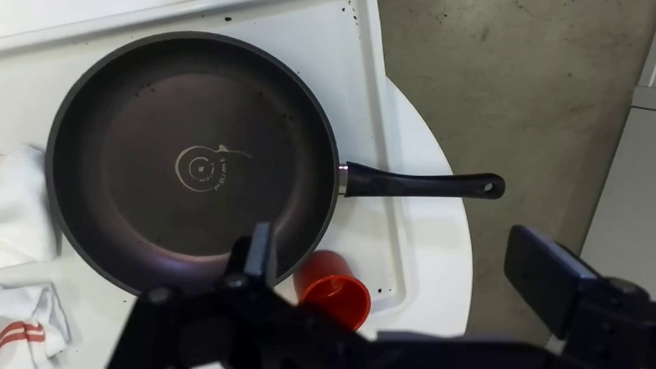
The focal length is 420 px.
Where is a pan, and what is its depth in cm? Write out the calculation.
Position in the image: (192, 152)
Endpoints: (258, 49), (287, 276)
Size in pixels = sqrt((287 - 258)^2 + (276 - 49)^2) = 229 px
Real size ≈ 25.7 cm
Depth = focal length * real size / size in pixels = 420 * 25.7 / 229 = 47.1 cm
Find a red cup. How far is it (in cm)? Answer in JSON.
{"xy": [336, 288], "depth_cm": 57.8}
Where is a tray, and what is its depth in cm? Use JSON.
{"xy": [10, 74], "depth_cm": 45.4}
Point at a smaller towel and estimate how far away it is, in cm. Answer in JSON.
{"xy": [5, 331], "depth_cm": 50.6}
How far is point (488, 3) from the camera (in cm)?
129.0
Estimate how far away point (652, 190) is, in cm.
133.3
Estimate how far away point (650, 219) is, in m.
1.332
